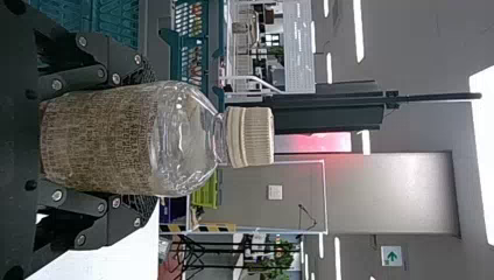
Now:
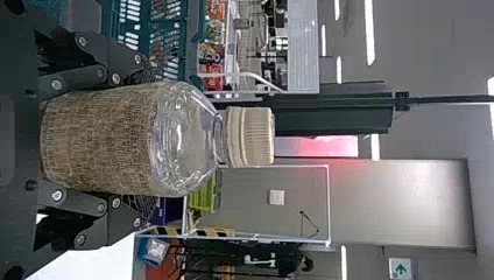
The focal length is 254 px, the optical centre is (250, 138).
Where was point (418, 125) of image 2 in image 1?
[407, 120]
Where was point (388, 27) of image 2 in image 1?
[376, 25]
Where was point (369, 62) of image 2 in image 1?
[359, 59]
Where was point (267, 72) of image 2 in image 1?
[258, 69]
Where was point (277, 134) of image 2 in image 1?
[276, 133]
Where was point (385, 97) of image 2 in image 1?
[376, 96]
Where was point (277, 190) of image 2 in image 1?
[276, 185]
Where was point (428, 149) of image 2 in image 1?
[416, 143]
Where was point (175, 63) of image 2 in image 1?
[199, 76]
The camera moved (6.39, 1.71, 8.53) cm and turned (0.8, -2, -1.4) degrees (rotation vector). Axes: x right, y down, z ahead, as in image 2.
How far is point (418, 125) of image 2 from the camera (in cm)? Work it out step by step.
Match in image 1: (407, 120)
Lens distortion: small
With the camera's turn undone = (407, 120) rotated by (-0.8, 2, 1.4) degrees = (420, 127)
Disparity in x = 420 - 418 = 2 px, too small to triangulate
Depth ≈ 269.1 cm
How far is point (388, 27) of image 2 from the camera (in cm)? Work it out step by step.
Match in image 1: (376, 25)
Lens distortion: small
With the camera's turn undone = (376, 25) rotated by (-0.8, 2, 1.4) degrees = (389, 30)
Disparity in y = 30 - 27 = 3 px, too small to triangulate
Depth ≈ 349.2 cm
